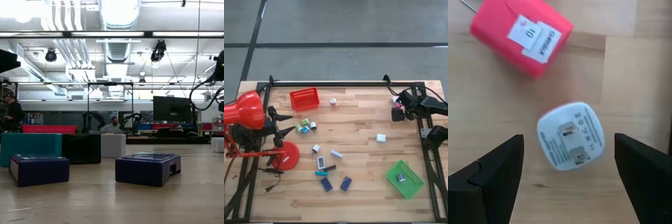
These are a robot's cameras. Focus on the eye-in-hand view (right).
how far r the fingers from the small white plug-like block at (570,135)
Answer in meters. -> 0.015 meters
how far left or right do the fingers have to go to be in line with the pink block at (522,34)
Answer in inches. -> 1.0 inches to the left
